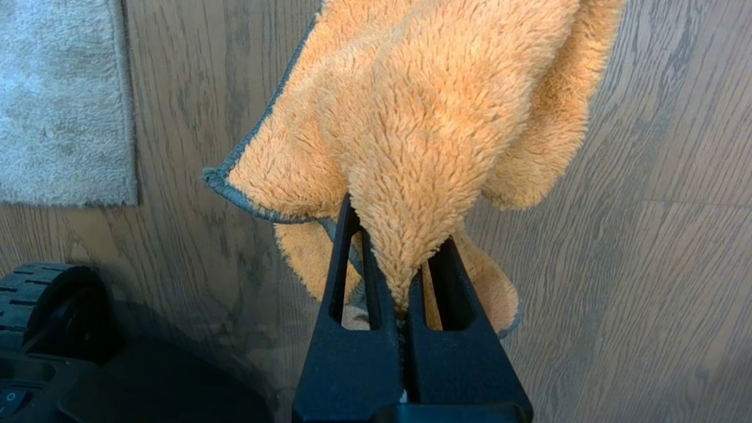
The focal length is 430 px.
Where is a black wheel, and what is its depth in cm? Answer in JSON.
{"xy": [31, 290], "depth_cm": 41.1}
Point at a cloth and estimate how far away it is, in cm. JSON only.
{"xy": [29, 142], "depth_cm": 42.2}
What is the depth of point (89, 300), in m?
0.480
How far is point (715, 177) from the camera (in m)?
0.438
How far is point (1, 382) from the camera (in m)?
0.367
